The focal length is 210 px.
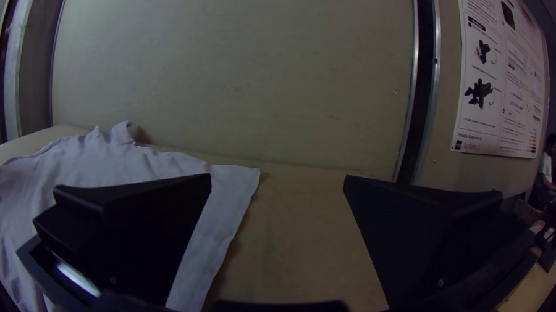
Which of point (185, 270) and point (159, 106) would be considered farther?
point (159, 106)

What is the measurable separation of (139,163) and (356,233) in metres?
0.474

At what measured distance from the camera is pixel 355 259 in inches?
9.95

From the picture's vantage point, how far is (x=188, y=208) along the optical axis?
0.084 metres

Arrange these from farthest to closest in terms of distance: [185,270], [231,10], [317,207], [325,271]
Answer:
[231,10], [317,207], [325,271], [185,270]

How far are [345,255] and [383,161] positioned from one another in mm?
408

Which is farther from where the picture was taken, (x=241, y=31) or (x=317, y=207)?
(x=241, y=31)

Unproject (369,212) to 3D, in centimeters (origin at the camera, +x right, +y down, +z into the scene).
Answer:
(3.9, 2.5, 8.4)

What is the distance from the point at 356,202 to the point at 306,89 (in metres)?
0.475

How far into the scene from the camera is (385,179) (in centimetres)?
60.0

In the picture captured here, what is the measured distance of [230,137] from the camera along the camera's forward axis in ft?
1.879

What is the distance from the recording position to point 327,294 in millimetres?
198

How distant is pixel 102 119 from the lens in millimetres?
570

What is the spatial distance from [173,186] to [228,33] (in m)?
0.541

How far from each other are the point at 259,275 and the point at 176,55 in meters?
0.577

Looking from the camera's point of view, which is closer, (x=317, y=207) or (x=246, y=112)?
(x=317, y=207)

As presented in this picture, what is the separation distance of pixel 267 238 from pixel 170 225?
0.238 m

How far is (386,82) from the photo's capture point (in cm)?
51.3

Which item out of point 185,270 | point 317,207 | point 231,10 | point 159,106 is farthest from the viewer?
point 159,106

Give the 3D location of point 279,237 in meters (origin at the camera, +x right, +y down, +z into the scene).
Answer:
(0.002, 0.119, 0.293)

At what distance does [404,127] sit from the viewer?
547 millimetres

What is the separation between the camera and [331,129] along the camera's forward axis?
1.828 ft

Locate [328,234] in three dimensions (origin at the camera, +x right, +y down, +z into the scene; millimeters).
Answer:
(78, 124, 308)
